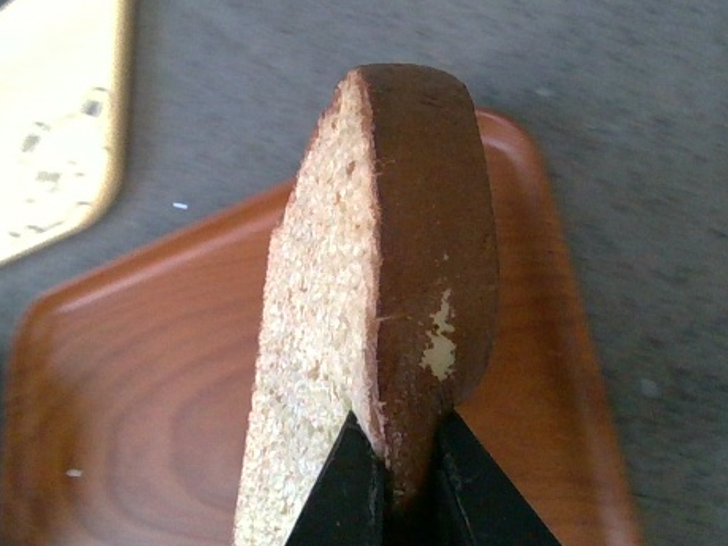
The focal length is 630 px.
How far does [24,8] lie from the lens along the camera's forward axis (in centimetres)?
49.0

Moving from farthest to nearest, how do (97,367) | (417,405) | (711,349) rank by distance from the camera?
(97,367) → (711,349) → (417,405)

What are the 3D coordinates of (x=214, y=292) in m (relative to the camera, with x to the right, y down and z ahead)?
(-0.072, 0.010, 0.305)

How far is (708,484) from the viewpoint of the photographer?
0.18 metres

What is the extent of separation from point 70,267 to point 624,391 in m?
0.32

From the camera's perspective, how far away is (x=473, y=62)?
0.878 feet

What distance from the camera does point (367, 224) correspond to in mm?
93

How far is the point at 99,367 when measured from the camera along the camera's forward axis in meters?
0.34

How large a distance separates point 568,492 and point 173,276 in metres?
0.22

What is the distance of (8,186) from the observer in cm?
44.4

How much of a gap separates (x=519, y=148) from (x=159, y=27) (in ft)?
0.94

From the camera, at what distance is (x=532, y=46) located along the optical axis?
25.4 cm

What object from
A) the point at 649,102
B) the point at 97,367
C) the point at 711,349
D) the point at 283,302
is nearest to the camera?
the point at 283,302

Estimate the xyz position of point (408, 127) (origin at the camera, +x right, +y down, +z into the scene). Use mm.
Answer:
(7, -22, 97)

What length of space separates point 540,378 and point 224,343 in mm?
150

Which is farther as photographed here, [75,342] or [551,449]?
[75,342]

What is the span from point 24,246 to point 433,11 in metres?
0.30

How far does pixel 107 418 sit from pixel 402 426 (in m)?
0.28

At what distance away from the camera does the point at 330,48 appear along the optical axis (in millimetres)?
319

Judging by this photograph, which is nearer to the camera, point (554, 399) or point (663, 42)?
point (554, 399)

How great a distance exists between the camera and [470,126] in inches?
3.97

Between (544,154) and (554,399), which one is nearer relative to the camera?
(554,399)

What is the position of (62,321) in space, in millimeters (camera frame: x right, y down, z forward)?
(-177, 28, 366)
